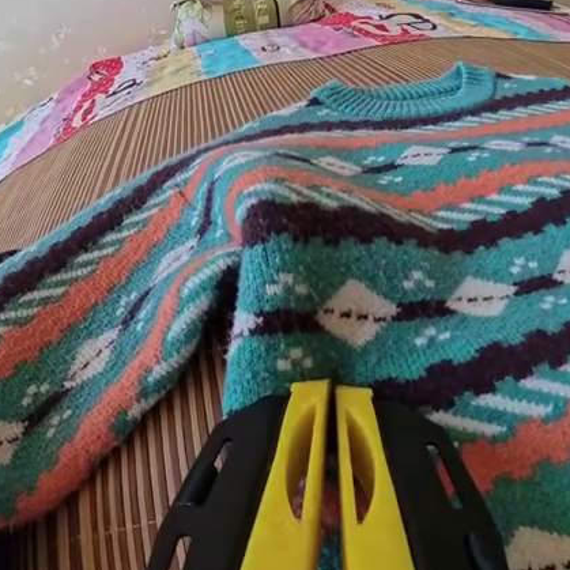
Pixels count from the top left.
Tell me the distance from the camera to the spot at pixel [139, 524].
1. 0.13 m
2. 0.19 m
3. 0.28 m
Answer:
2.
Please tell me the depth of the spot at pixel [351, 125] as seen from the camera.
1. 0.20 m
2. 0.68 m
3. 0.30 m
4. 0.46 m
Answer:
4.
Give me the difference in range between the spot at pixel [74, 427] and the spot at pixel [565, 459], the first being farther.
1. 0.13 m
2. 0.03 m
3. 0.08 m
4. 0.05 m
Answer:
3.
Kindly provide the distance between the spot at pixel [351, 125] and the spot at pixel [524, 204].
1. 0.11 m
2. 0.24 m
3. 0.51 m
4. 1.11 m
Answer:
2.
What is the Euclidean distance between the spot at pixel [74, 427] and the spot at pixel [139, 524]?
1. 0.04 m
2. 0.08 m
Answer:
2.
